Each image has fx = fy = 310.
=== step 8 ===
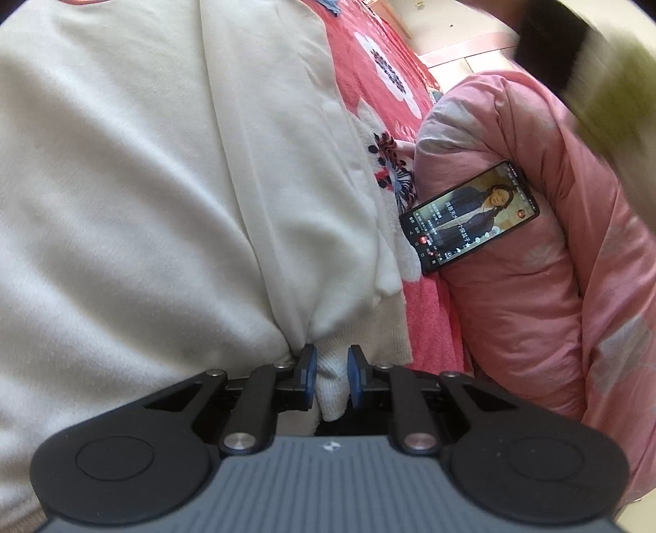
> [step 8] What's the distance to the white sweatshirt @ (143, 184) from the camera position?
approximately 8.8cm
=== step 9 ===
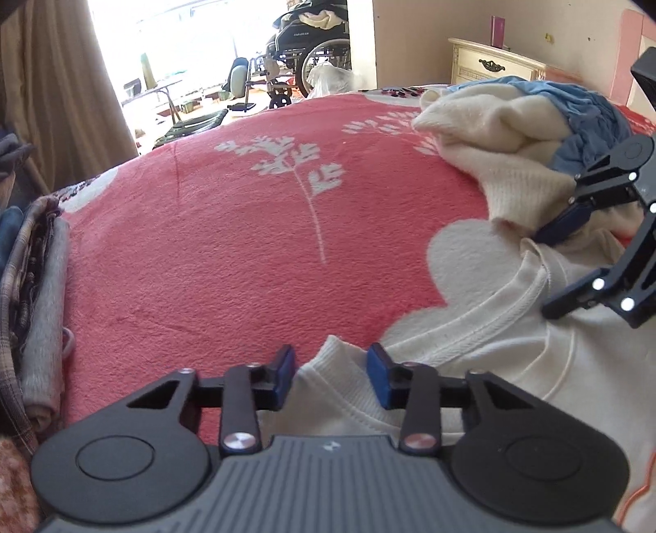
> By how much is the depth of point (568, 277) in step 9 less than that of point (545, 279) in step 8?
14.2cm
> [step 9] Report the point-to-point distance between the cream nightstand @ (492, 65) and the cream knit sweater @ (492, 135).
approximately 119.1cm
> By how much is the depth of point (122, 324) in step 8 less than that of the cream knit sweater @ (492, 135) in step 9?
13.3cm
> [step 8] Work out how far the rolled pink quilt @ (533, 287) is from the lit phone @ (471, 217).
approximately 11.9cm
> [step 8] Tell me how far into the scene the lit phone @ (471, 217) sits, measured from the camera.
approximately 30.6cm
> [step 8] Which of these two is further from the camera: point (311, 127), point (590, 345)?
point (590, 345)
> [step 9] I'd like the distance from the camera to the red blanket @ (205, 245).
approximately 21.6cm
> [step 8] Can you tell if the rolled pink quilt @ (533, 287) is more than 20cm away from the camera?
yes
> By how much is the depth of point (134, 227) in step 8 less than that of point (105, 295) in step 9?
10.6cm
